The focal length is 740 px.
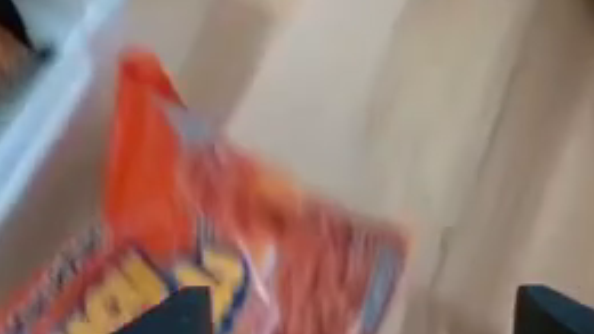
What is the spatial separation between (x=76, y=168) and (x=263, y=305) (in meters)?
0.10

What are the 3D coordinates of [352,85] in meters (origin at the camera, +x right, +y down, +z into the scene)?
(0.023, -0.033, 0.308)

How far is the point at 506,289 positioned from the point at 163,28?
17.1 centimetres

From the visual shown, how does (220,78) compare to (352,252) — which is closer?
(352,252)

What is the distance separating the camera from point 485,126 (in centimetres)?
31.0

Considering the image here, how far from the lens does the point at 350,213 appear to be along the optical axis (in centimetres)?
28.7

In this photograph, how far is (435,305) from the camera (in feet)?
0.92

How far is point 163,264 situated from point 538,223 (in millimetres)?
157

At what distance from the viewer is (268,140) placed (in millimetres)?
293

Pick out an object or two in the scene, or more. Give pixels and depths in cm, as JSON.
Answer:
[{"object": "red-orange packet", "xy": [275, 282], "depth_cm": 22.8}]

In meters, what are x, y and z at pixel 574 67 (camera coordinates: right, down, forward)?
(0.123, -0.044, 0.328)

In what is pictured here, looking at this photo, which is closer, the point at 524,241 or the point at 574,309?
the point at 574,309

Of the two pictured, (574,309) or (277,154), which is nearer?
(574,309)

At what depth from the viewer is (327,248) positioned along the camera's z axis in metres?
0.24

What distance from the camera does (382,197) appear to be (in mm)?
292

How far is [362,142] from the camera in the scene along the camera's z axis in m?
0.30

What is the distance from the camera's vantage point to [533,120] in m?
0.32

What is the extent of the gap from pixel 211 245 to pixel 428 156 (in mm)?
112
